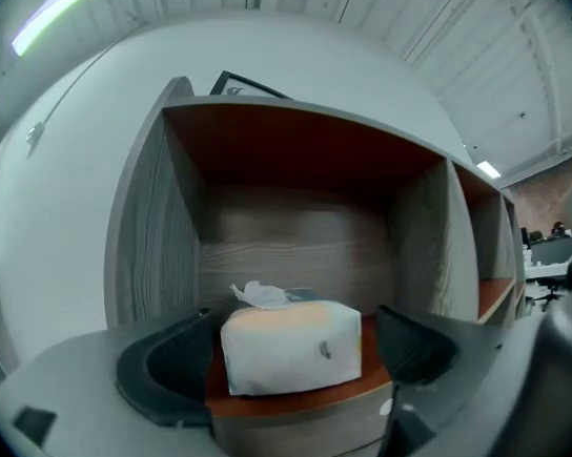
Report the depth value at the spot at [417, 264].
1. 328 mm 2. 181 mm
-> 2. 181 mm
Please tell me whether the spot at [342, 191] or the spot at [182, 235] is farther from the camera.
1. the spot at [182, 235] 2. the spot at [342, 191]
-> 2. the spot at [342, 191]
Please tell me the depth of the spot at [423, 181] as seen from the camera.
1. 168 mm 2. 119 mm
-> 1. 168 mm
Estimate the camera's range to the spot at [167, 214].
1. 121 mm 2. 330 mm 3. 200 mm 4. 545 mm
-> 1. 121 mm
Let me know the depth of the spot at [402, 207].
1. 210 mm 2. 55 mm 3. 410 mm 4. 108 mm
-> 1. 210 mm
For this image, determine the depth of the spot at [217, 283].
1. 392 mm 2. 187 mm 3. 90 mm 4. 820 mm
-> 2. 187 mm
